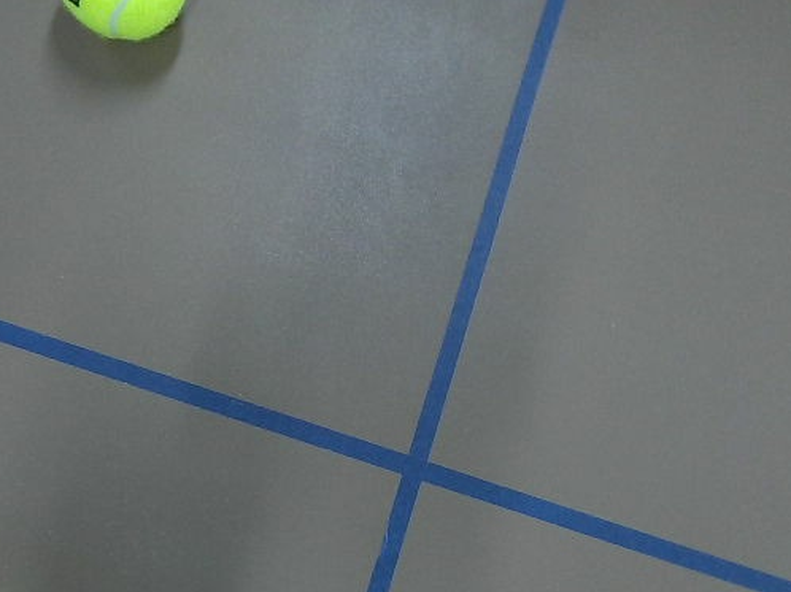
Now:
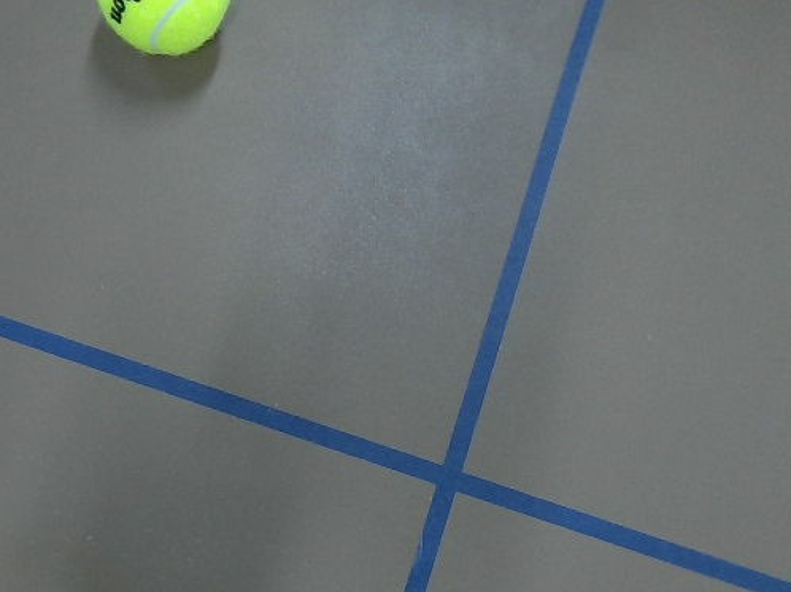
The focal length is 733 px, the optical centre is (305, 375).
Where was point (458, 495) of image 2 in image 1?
[423, 485]
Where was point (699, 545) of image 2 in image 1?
[662, 531]
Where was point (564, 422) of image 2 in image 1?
[529, 411]
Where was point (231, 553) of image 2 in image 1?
[195, 545]
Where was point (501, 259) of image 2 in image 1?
[466, 248]
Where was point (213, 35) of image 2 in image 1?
[174, 20]
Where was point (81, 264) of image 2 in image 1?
[40, 253]
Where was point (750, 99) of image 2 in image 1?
[712, 88]
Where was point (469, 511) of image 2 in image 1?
[434, 500]
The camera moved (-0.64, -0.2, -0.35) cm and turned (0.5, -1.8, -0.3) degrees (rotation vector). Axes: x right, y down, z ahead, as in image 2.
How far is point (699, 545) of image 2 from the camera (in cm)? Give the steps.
Same point in image 1: (662, 531)
Lens distortion: small
With the camera's turn undone = (662, 531) rotated by (-0.5, 1.8, 0.3) degrees = (691, 542)
Parallax in x = 691 - 699 = -8 px, too small to triangulate
Estimated depth ≈ 36.6 cm
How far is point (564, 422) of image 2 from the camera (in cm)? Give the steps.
Same point in image 1: (529, 411)
Lens distortion: small
With the camera's turn undone = (529, 411) rotated by (-0.5, 1.8, 0.3) degrees = (554, 419)
Parallax in x = 554 - 564 = -10 px
Pixels from centre = 554 - 305 = 249 px
Depth = (focal length * move right - pixels from centre * move ahead) / parallax = (733 * (-0.64) - 249 * (-0.35)) / (-10) = (-469.12 - (-87.15)) / (-10) = -381.97 / (-10) = 38.2 cm
